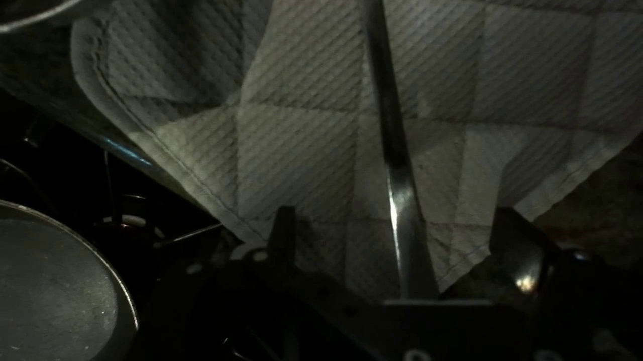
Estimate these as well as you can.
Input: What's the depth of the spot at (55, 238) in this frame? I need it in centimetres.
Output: 27.6 centimeters.
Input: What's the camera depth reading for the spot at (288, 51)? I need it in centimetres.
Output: 14.8 centimeters.
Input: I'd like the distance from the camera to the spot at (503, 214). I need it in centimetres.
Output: 15.2 centimeters.
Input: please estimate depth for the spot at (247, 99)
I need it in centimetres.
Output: 15.3 centimeters.
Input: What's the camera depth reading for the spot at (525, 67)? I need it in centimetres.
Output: 15.8 centimeters.
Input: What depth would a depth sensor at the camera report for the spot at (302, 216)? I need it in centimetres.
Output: 16.8 centimeters.
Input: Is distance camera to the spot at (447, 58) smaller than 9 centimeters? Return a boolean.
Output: False
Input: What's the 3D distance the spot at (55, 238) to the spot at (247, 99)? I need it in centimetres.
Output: 22.4 centimeters.
